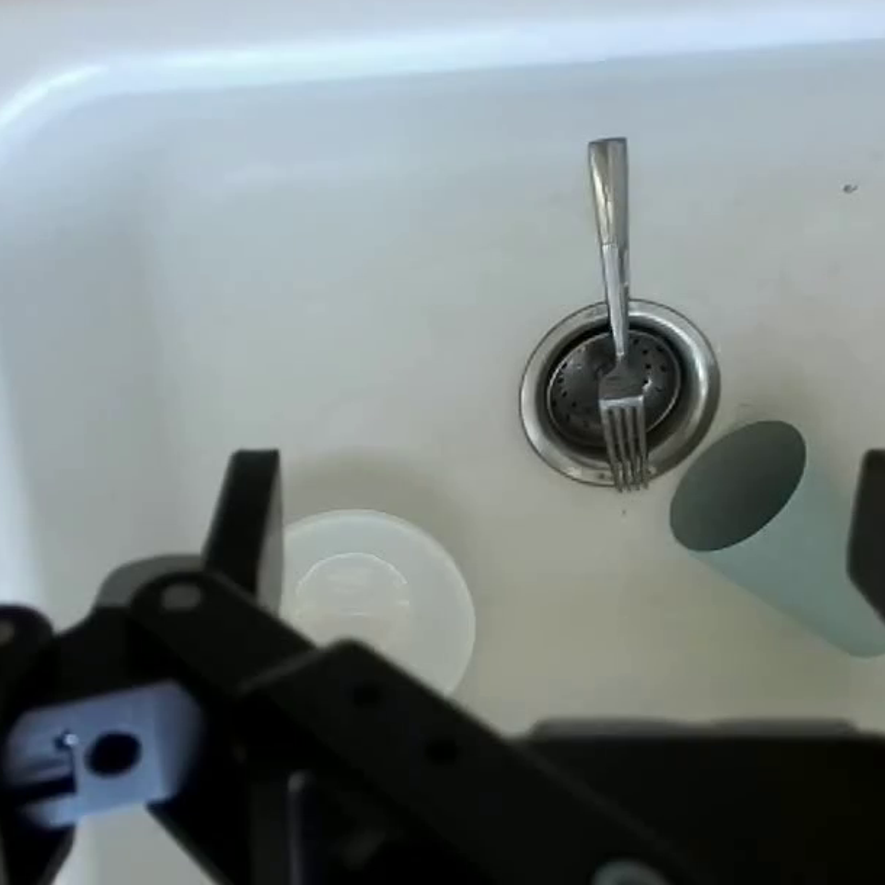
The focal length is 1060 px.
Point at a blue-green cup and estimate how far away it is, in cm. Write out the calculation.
Position in the image: (800, 579)
Edge pixels: (763, 601), (839, 487)
Span in pixels = sqrt((839 - 763)**2 + (601 - 487)**2) = 137 px
True span ~ 7.4 cm
Depth = focal length * true span / span in pixels = 1060 * 7.4 / 137 = 57.3 cm
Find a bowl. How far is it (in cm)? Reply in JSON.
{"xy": [383, 604], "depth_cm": 61.0}
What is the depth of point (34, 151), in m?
0.397
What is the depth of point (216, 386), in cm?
58.2
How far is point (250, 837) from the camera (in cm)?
9.9
